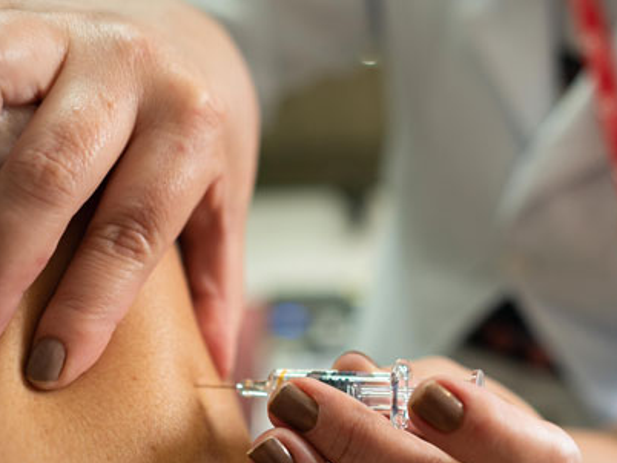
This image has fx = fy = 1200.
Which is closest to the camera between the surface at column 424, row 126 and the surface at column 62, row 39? The surface at column 62, row 39.
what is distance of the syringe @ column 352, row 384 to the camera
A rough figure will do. 37 centimetres.
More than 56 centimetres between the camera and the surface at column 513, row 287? Yes.
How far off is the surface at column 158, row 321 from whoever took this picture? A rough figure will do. 42 centimetres.
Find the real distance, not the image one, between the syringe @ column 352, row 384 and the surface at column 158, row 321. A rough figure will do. 9 centimetres.
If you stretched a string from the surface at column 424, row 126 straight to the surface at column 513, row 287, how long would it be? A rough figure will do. 14 centimetres.
